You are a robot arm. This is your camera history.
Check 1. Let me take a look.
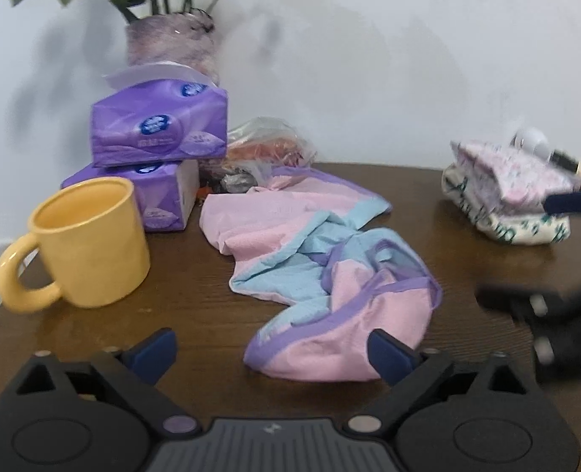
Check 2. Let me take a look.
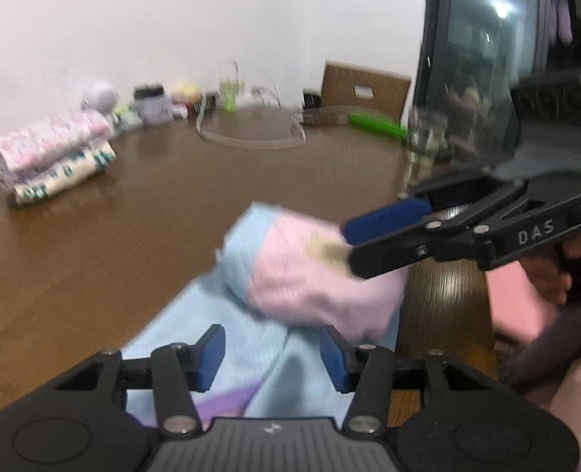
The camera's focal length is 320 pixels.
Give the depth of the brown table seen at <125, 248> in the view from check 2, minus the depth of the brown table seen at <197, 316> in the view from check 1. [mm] 45 mm
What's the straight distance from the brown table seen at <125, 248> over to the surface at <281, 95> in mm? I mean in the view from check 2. 1288 mm
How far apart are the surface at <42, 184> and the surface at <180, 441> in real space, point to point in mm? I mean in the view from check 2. 426 mm
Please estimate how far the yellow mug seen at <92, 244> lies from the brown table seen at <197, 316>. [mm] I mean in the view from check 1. 95 mm
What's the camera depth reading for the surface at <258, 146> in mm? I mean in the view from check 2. 557 mm
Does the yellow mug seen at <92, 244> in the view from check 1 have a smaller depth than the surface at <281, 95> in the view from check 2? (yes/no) Yes
